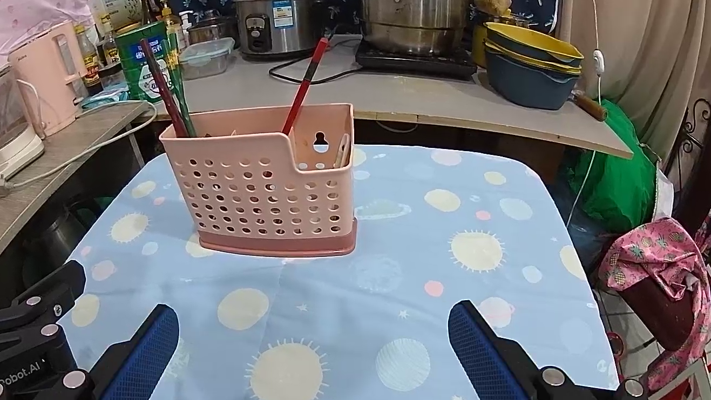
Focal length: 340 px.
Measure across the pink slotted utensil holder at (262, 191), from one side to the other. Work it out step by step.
Real span ≈ 16.0 cm
Edge pixels: (255, 108), (260, 255)
Span in the image = √((260 − 255)² + (255 − 108)²) = 147 px
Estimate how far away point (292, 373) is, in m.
0.26
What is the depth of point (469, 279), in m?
0.31
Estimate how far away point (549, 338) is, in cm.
24.6
